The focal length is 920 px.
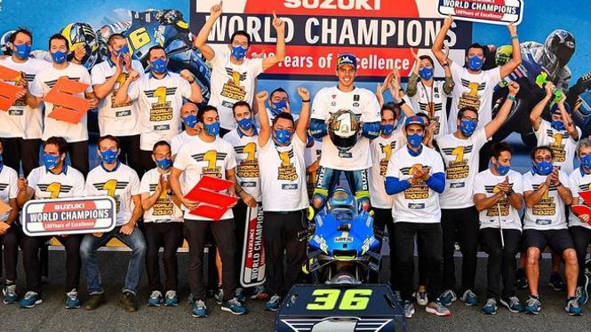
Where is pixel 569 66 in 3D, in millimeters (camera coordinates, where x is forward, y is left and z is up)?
(10413, -3151, 1153)

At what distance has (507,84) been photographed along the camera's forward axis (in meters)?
10.3

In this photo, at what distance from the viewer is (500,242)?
8.76m

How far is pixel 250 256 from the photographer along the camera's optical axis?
9.05 meters

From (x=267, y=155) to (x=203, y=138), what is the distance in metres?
0.62

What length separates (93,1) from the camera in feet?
35.3

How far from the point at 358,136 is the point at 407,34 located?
2.23 metres

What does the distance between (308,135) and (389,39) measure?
1982 mm

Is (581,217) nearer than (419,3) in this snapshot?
Yes

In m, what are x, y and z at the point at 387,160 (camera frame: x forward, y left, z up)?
(8.91, -0.90, 0.06)

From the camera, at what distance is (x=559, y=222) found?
8.87 m

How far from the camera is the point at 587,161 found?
882 cm

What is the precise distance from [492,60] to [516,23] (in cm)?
51

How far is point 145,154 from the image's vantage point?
988 centimetres

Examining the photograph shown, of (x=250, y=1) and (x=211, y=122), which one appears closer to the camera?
(x=211, y=122)

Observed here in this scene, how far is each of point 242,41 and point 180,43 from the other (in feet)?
4.14

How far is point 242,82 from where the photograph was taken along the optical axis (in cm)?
999

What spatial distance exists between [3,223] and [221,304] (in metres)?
2.16

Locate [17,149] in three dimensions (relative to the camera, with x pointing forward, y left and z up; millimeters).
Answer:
(10049, 2938, 176)

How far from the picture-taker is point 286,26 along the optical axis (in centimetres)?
1051

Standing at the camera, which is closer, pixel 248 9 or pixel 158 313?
pixel 158 313
